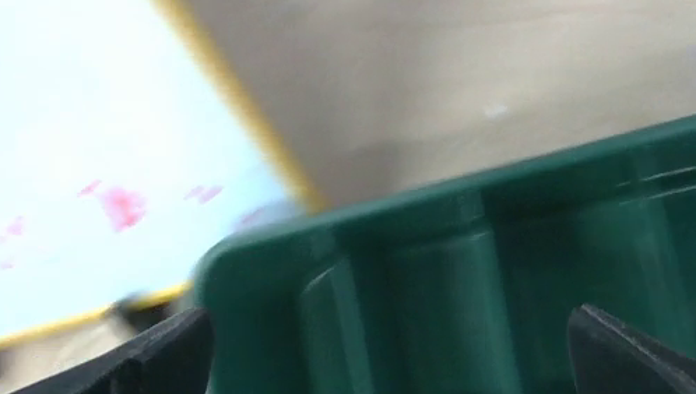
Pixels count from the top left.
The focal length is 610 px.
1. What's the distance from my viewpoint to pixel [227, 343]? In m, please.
0.257 meters
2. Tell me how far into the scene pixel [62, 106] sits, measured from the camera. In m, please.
0.248 meters
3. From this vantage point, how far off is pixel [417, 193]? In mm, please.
219 millimeters
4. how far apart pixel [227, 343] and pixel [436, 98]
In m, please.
0.155 meters
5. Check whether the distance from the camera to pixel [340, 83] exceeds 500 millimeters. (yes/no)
no
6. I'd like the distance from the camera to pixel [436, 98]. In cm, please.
30.7 centimeters
